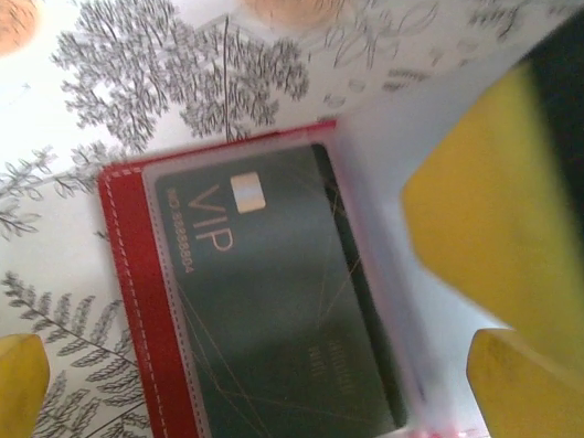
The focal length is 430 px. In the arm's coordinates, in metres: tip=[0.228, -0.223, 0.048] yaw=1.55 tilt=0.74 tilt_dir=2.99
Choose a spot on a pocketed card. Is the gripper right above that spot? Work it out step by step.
Pocketed card: pixel (289, 350)
Going straight down, the gripper lands at: (247, 344)
Offset right in the picture ≈ 0.012 m
Offset up in the picture ≈ -0.002 m
Picture right, in the arm's axes = (cos(yaw), sin(yaw)) = (cos(1.55), sin(1.55)) = (0.021, 1.000)
Picture up, in the arm's axes = (-sin(yaw), cos(yaw)) = (-1.000, 0.021)
Move = offset right × picture right + offset up × picture up = 0.012 × (0.021, 1.000) + (-0.002) × (-1.000, 0.021) = (0.002, 0.012) m
New position = tip + move = (0.228, -0.223) + (0.002, 0.012) = (0.230, -0.211) m
Length of the move = √(0.002² + 0.012²) = 0.012 m
Lined up (within 0.02 m)? 0.012 < 0.02, so yes
